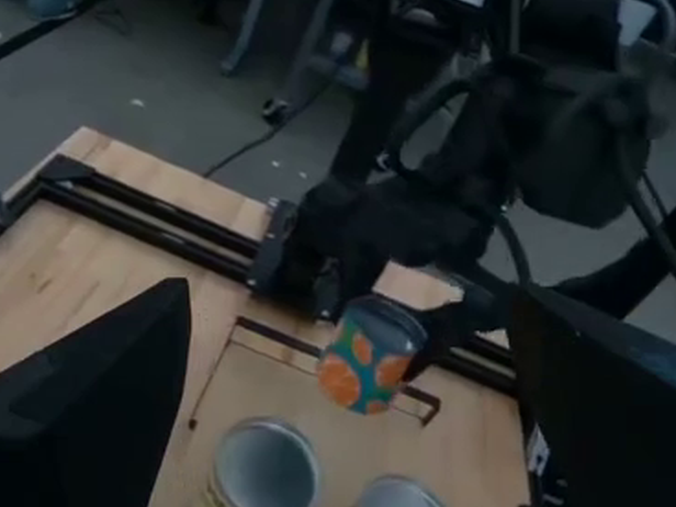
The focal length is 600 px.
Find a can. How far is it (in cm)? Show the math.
Pixel: (368, 357)
Edges: (341, 407), (398, 304)
Apparent size = sqrt((398 - 341)^2 + (407 - 304)^2) = 118 px
Real size ≈ 8.7 cm
Depth = focal length * real size / apparent size = 600 * 8.7 / 118 = 44.2 cm
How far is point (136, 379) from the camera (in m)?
0.08
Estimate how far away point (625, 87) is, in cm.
29.6
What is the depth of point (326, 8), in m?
2.82
